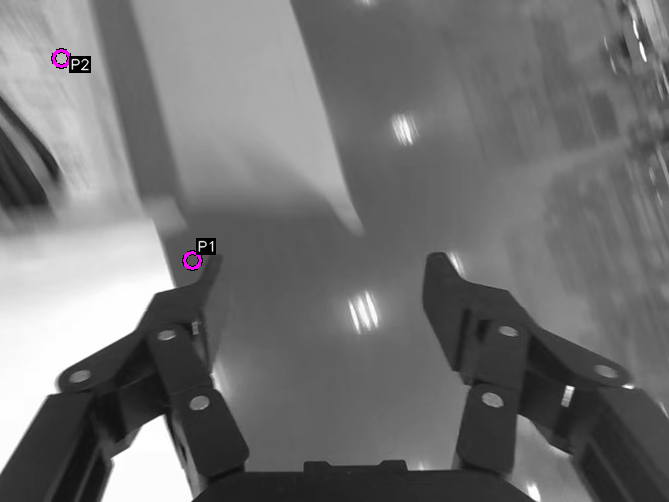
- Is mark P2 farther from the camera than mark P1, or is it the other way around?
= mark P1
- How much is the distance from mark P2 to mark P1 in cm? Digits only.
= 16.2
